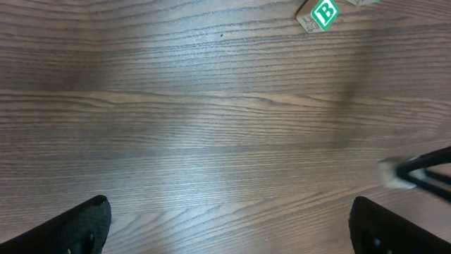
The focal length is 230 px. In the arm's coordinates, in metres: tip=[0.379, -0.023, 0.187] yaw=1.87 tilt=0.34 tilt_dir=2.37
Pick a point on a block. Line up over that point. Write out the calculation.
Block: pixel (317, 15)
Where the gripper would land: (176, 110)
Gap right in the image ≈ 0.160 m
Gap up in the image ≈ 0.109 m
Image right, in the arm's axes = (cos(yaw), sin(yaw)) = (cos(1.87), sin(1.87)) = (-0.295, 0.956)
Image up, in the arm's axes = (-sin(yaw), cos(yaw)) = (-0.956, -0.295)
Move = gap right * image right + gap up * image up = 0.160 * (-0.295, 0.956) + 0.109 * (-0.956, -0.295) = (-0.151, 0.121) m
Goal = tip + move = (0.379, -0.023) + (-0.151, 0.121) = (0.228, 0.098) m
Distance to move = sqrt((-0.151)^2 + 0.121^2) = 0.193 m
Lined up already (within 0.02 m)? 0.193 >= 0.02, so no
